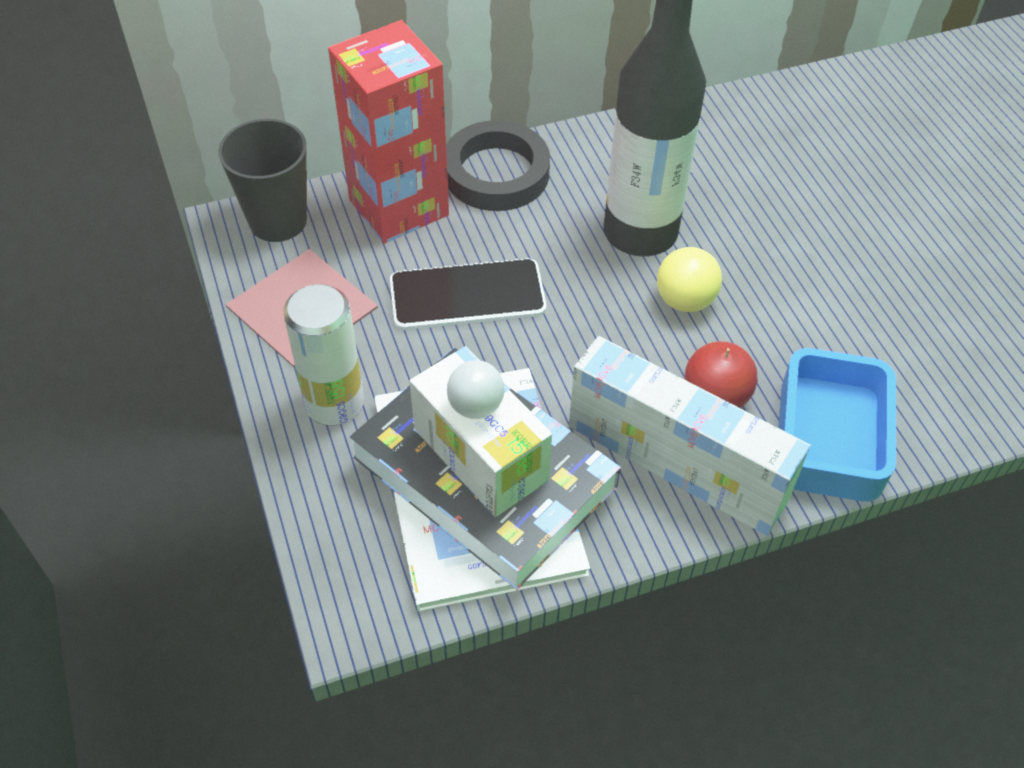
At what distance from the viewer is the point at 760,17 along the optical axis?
1.477 metres

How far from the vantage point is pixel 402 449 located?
948mm

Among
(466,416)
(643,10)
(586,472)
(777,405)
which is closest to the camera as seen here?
(466,416)

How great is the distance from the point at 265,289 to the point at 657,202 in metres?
0.380

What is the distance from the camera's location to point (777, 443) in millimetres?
904

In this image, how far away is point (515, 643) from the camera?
1591 millimetres

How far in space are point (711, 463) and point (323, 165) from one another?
0.708 metres

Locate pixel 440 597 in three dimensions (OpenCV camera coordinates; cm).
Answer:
(-5.6, 16.7, 90.5)

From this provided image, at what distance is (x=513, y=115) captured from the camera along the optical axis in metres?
1.462

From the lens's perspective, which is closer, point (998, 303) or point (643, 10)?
point (998, 303)

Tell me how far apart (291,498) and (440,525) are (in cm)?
13.2

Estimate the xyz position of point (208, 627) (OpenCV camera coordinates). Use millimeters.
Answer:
(-420, 337, 1600)

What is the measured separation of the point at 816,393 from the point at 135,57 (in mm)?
776

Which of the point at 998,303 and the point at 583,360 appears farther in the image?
the point at 998,303

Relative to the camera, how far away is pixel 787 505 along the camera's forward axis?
97.4 centimetres

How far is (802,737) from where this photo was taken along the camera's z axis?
59.79 inches

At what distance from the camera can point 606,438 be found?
995 mm

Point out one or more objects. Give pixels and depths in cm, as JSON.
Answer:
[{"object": "ball", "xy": [475, 389], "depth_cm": 85.0}]
